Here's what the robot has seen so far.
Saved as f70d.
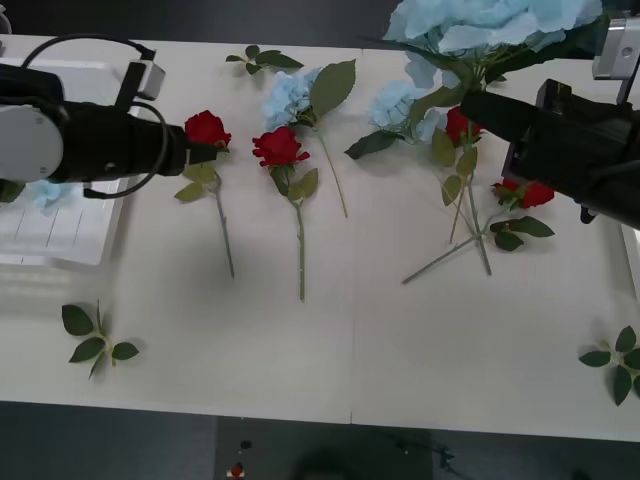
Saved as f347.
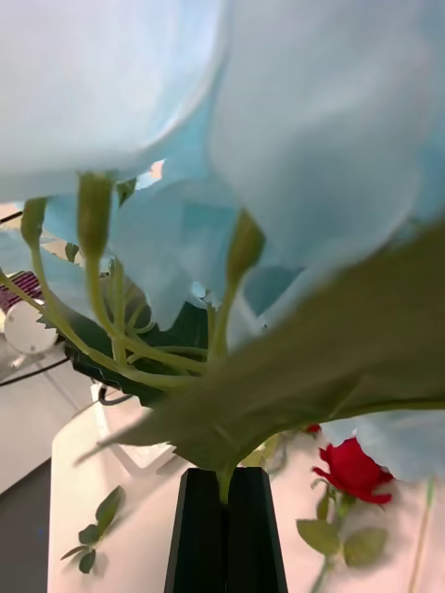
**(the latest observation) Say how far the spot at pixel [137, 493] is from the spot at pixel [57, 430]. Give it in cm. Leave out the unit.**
201.4

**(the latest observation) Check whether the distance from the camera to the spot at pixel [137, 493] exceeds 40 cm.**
Yes.

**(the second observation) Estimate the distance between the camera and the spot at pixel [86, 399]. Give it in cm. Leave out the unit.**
238.0

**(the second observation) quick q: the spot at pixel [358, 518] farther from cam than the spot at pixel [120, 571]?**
No.

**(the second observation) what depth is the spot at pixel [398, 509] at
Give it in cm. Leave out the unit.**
40.9

